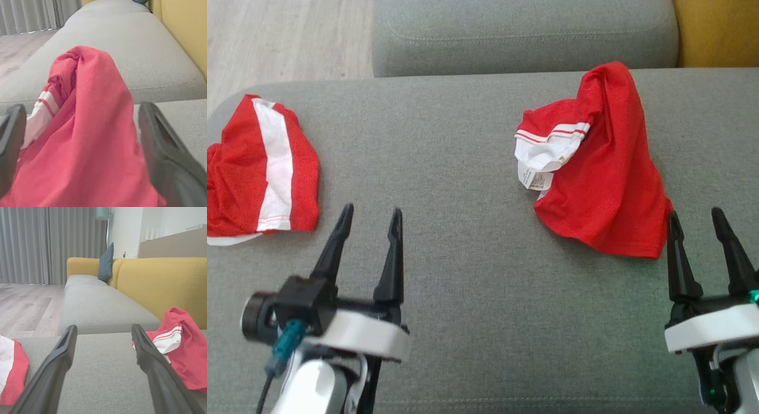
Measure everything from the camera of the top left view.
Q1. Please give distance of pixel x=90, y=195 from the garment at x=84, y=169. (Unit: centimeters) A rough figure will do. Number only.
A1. 2

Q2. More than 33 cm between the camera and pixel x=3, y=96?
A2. Yes

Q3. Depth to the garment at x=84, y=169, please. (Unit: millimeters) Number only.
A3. 230

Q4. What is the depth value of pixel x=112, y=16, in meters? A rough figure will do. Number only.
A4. 1.48

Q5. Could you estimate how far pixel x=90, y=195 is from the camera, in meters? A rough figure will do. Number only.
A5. 0.22

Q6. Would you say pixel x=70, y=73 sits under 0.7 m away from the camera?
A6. Yes

